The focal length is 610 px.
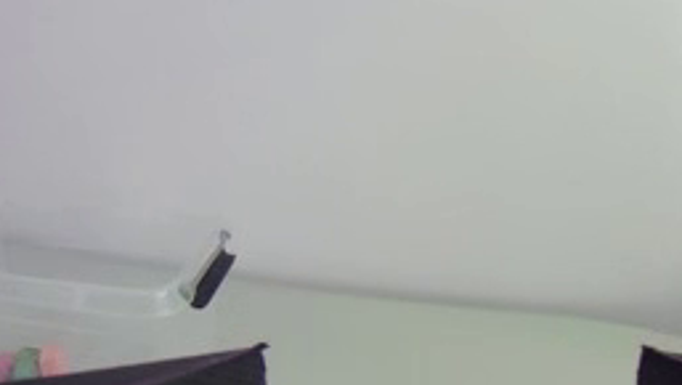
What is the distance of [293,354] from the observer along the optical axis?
2.131 ft

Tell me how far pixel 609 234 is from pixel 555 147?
0.464 ft

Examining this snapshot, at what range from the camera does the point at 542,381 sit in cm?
59.5

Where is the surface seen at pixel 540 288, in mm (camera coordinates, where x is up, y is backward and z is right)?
(-130, -779, 267)

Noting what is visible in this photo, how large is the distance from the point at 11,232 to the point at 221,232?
246 millimetres

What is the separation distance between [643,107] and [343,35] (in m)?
0.394

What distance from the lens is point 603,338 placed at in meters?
0.683

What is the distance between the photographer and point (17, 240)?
566 mm

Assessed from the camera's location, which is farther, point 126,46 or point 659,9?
point 126,46

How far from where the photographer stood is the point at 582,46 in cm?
69.0

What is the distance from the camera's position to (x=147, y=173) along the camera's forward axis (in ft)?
2.813

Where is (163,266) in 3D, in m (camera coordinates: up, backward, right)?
(-0.069, -0.559, -0.172)

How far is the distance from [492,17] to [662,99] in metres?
0.243

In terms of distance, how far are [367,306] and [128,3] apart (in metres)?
0.538

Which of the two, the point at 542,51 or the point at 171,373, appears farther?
the point at 542,51

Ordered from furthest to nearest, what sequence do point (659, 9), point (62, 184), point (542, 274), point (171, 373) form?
point (62, 184), point (542, 274), point (659, 9), point (171, 373)

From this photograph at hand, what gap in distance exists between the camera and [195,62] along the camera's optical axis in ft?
2.625

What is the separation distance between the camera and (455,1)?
71.1 cm

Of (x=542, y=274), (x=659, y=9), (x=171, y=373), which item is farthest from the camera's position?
(x=542, y=274)

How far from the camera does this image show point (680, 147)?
2.270 ft

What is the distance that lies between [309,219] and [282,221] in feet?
0.126

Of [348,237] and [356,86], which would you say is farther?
[348,237]

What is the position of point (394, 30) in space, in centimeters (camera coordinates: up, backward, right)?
(20.2, -73.6, 6.2)
